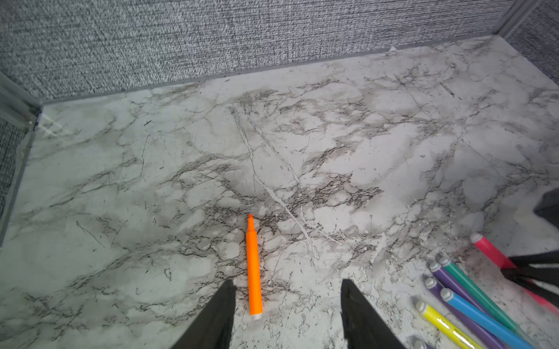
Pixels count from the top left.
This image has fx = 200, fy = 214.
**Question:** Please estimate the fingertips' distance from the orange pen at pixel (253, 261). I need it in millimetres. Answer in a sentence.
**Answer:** The straight-line distance between the gripper tips and the orange pen at pixel (253, 261) is 177mm.

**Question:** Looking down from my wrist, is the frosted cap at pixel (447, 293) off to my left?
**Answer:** no

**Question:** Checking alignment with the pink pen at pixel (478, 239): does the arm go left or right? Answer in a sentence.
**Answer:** The lateral correction needed for the pink pen at pixel (478, 239) is to the right.

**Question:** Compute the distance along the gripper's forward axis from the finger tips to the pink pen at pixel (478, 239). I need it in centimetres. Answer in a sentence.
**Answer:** Only counting the approach direction, the pink pen at pixel (478, 239) is forward of the fingertip plane by 14.4cm.

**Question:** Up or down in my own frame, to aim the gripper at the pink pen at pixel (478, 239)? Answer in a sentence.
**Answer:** In the tool frame, the vertical direction toward the pink pen at pixel (478, 239) is down.

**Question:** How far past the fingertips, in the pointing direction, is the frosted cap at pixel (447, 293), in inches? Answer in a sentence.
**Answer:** In the gripper's forward direction, the gap from the tips to the frosted cap at pixel (447, 293) measures 3.7in.

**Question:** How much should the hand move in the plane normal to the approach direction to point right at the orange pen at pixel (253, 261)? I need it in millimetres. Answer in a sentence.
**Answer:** To line the gripper up with the orange pen at pixel (253, 261) in its own frame, it should move 43mm left and 121mm down.

